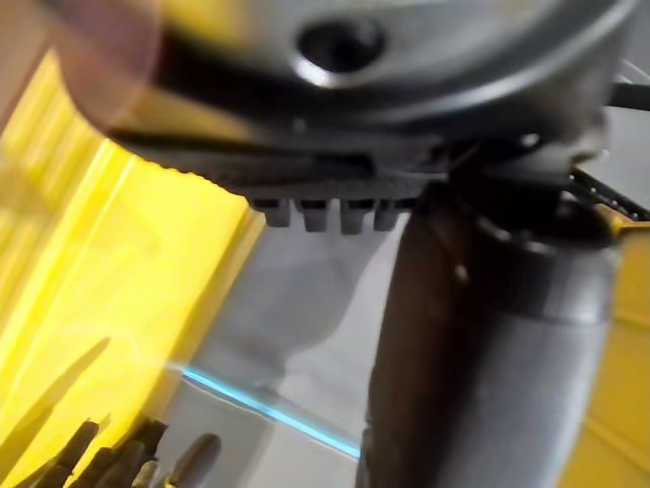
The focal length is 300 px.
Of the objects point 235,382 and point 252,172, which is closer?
point 252,172

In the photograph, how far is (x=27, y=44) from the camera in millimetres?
143

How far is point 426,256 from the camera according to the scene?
0.059 meters

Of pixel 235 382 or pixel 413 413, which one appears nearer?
pixel 413 413

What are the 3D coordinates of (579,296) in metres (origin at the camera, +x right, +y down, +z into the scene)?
(0.037, 0.006, 0.046)

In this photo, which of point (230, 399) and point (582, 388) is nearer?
point (582, 388)

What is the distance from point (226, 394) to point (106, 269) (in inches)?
20.66

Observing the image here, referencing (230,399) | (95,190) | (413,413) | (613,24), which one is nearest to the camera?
(613,24)

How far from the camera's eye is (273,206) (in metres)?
0.100

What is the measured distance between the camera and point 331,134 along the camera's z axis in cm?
5.0

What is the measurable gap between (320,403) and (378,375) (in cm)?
66.4

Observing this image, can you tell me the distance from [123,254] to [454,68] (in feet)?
0.845

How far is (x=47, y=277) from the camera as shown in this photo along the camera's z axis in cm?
17.0

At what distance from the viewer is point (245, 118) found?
4.9 cm

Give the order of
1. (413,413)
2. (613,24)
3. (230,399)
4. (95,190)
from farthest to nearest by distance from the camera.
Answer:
1. (230,399)
2. (95,190)
3. (413,413)
4. (613,24)

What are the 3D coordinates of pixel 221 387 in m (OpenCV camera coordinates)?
(-0.250, 0.274, 0.651)

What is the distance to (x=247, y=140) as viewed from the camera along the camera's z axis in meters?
0.052

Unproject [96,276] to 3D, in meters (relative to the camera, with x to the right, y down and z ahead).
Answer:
(-0.168, 0.011, 0.211)

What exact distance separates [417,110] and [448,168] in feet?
0.044

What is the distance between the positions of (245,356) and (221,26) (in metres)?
0.690

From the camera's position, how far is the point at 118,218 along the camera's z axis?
20.2cm

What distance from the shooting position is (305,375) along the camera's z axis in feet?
2.215
